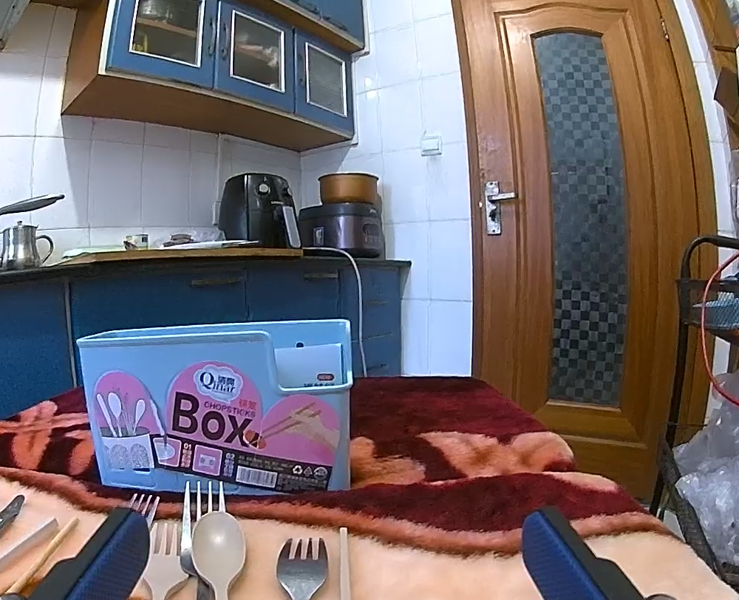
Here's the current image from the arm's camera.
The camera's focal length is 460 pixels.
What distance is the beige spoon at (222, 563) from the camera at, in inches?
Maybe 7.0 inches.
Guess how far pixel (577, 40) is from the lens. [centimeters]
Its depth is about 129.3 centimeters.
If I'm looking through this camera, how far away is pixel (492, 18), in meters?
Depth: 1.407 meters.
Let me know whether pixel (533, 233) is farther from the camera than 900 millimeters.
yes
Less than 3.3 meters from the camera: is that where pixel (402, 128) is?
yes
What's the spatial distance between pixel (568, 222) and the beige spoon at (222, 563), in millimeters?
Around 1445 millimeters.
